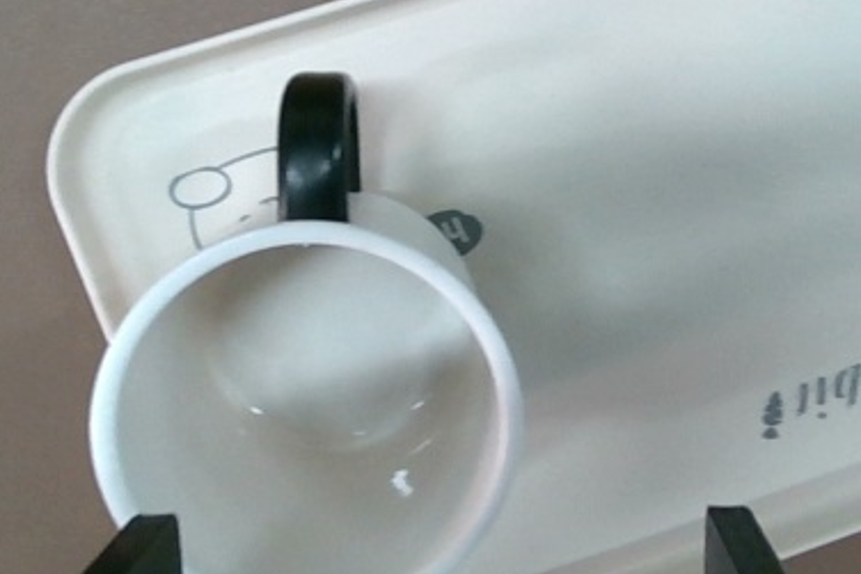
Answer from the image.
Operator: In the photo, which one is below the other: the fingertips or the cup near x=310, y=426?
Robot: the fingertips
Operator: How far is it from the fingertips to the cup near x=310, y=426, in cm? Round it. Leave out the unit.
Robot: 13
